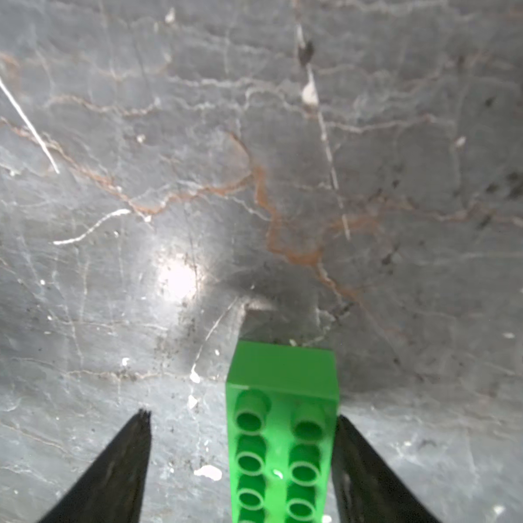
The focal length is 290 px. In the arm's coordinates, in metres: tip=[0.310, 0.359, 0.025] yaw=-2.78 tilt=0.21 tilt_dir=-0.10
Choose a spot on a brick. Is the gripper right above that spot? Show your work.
Brick: at (282, 430)
Where the gripper would land: (245, 430)
Error right in the image ≈ 0.012 m
Error up in the image ≈ 0.009 m
Image right, in the arm's axes = (cos(yaw), sin(yaw)) = (cos(-2.78), sin(-2.78)) = (-0.935, -0.354)
Image up, in the arm's axes = (-sin(yaw), cos(yaw)) = (0.354, -0.935)
Move = error right × image right + error up × image up = 0.012 × (-0.935, -0.354) + 0.009 × (0.354, -0.935) = (-0.008, -0.013) m
New position = tip + move = (0.310, 0.359) + (-0.008, -0.013) = (0.302, 0.346) m
Length of the move = √((-0.008)² + (-0.013)²) = 0.015 m
Lined up (within 0.02 m)? 0.015 < 0.02, so yes
